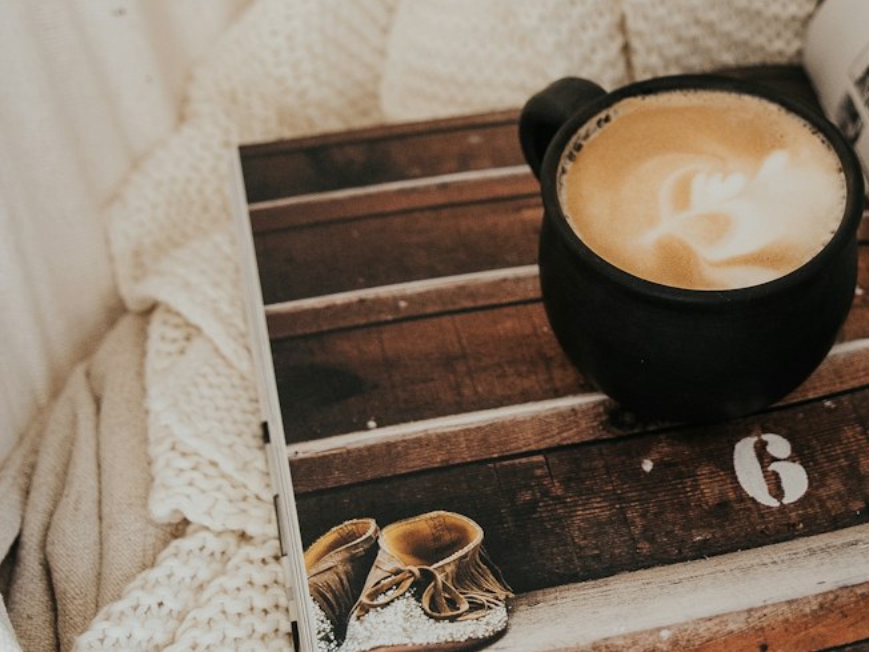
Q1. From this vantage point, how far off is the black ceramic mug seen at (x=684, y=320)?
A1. It's roughly 41.6 cm from the lens.

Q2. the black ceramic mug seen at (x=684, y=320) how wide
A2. It measures about 10.0 cm.

